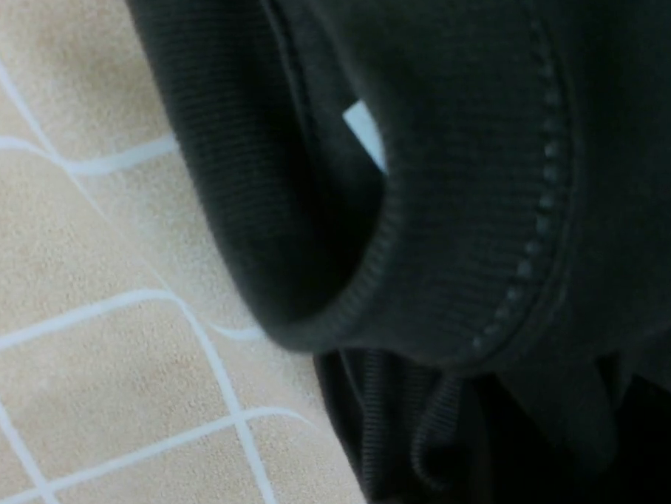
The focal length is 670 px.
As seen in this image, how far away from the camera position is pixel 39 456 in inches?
5.73

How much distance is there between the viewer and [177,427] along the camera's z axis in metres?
0.152

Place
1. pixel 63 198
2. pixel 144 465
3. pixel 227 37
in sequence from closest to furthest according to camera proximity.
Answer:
1. pixel 227 37
2. pixel 63 198
3. pixel 144 465

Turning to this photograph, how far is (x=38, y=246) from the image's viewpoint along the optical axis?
0.127 m

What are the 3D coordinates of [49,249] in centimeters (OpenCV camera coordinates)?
(-5.6, -0.1, 12.8)

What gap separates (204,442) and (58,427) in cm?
3.3

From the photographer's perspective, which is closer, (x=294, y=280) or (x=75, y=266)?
(x=294, y=280)

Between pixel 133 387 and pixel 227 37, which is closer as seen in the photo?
pixel 227 37

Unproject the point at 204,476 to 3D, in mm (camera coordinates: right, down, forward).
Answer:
(-32, 54, 159)

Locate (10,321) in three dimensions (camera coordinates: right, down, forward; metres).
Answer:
(-0.066, 0.014, 0.131)

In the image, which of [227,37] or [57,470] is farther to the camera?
[57,470]

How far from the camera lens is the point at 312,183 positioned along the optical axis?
102mm

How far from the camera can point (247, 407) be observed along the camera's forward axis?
0.509ft

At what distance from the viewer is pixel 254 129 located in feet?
0.329

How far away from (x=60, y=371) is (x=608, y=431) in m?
0.106

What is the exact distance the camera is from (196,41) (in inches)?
3.86

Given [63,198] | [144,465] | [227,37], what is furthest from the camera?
[144,465]

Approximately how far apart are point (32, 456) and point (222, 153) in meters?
0.091

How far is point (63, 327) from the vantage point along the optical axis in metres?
0.135

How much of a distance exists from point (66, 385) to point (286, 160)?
77mm

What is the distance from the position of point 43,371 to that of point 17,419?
1.3 cm

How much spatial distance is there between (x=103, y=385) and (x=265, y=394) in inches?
1.43

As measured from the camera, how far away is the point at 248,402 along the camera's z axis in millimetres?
155
